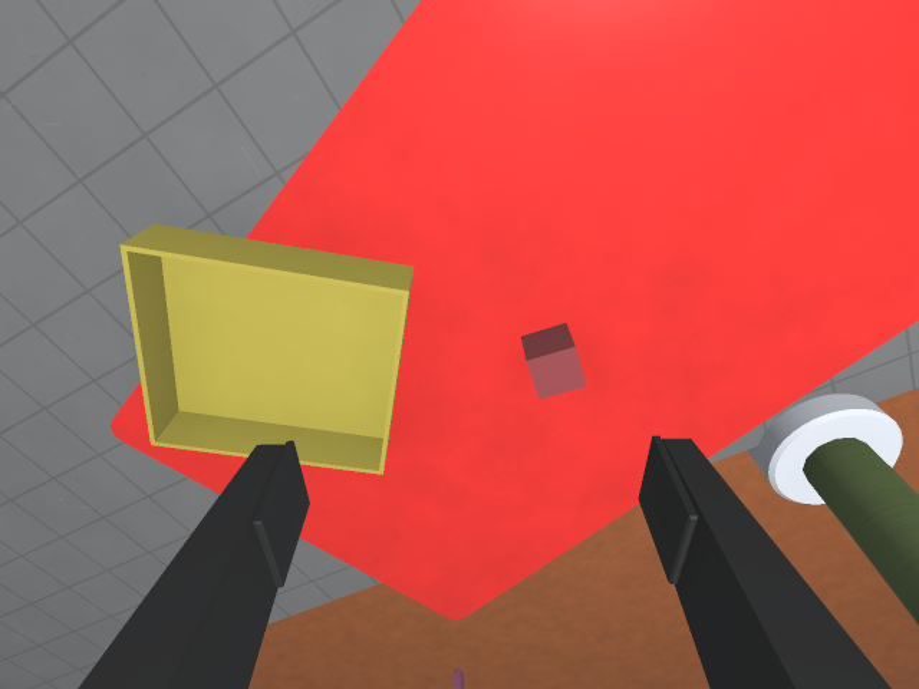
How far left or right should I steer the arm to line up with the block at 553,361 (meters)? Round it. 0.05 to the right
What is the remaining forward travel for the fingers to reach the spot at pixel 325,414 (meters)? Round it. 0.21
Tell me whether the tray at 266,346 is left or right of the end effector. left
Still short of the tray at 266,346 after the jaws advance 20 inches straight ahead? Nope.
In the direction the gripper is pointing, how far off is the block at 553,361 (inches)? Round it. 7
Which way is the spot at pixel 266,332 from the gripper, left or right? left
